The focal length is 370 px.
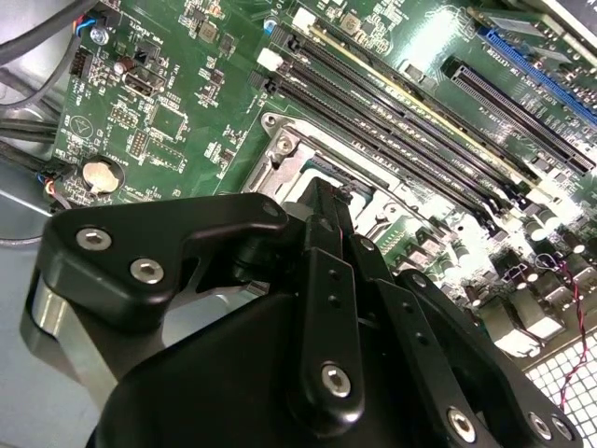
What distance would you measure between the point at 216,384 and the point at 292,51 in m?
0.141

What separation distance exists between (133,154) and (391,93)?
0.140m

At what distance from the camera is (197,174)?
0.682ft

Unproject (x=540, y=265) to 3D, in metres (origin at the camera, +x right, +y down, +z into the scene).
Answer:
(0.147, 0.026, 0.220)

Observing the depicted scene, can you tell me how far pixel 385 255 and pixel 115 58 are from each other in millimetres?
182

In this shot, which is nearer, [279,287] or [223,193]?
[279,287]

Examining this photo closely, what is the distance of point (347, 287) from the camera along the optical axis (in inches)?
3.54

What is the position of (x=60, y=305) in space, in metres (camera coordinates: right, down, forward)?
(-0.046, 0.016, 0.070)

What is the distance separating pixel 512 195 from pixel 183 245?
0.174 metres

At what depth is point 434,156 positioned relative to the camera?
0.619ft

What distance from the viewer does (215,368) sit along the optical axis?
63 millimetres

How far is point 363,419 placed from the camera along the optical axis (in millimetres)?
66

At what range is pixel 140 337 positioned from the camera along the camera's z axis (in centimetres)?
7.0

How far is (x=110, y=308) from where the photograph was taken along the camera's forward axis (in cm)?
6.7

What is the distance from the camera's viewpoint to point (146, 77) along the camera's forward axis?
0.172 metres

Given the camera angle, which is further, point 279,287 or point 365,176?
point 365,176

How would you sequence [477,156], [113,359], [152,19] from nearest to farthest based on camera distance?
[113,359] < [152,19] < [477,156]

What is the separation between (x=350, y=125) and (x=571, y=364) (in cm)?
18.4

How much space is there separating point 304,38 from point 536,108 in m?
0.116

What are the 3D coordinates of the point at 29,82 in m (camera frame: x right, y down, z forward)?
(-0.147, -0.077, 0.200)

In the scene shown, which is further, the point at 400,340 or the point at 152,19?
the point at 152,19

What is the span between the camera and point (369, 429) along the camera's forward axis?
0.065m

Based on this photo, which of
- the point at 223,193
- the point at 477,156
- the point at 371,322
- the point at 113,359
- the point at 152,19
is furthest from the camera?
the point at 223,193
